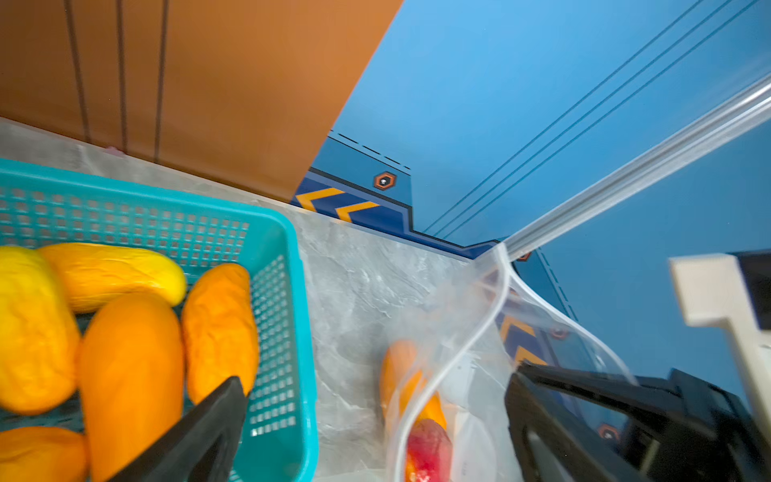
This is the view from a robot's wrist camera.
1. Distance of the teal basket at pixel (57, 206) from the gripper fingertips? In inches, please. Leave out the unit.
12.5
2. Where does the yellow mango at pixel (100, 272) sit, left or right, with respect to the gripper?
left
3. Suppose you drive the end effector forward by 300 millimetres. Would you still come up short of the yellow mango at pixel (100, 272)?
no
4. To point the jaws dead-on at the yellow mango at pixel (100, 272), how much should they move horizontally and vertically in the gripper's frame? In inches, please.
left: 9.9, down: 2.0
